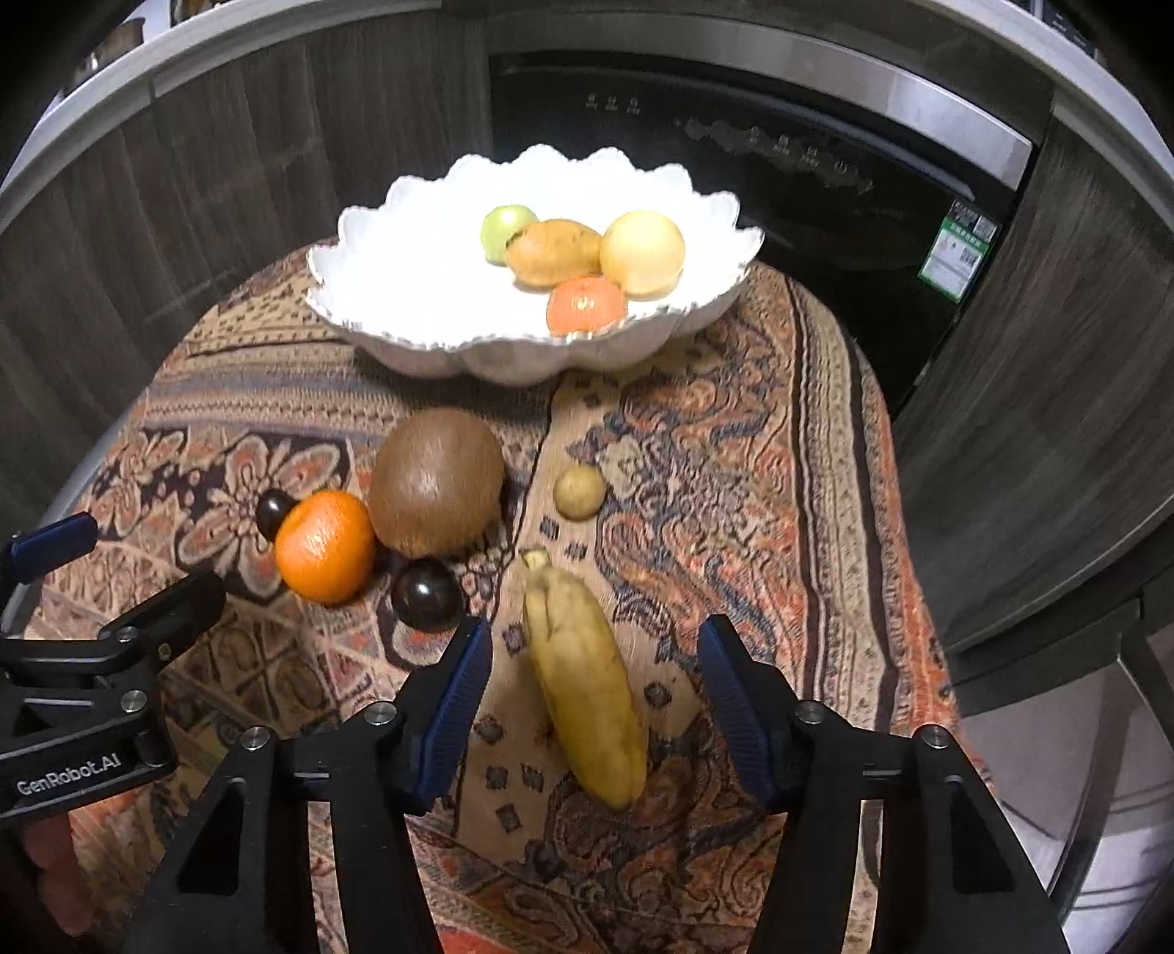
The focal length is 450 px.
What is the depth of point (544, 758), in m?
0.14
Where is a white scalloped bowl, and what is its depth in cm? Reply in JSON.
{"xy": [409, 289], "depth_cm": 27.6}
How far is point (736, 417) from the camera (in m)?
0.23
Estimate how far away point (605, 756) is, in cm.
12.8
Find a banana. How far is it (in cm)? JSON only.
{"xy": [580, 671], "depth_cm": 14.2}
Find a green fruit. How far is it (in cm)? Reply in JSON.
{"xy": [503, 223], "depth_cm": 27.1}
